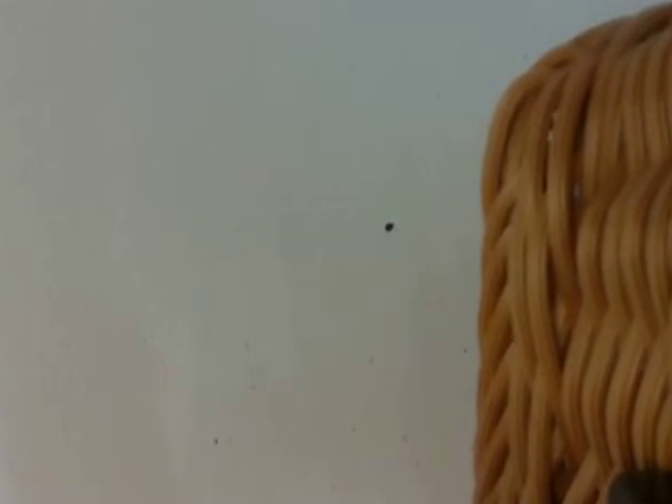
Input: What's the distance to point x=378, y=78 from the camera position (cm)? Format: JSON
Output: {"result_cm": 27.4}
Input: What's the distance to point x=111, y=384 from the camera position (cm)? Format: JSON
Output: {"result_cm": 23.6}
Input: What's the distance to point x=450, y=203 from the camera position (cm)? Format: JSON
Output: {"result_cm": 27.9}
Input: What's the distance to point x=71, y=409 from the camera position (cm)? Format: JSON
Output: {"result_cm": 23.2}
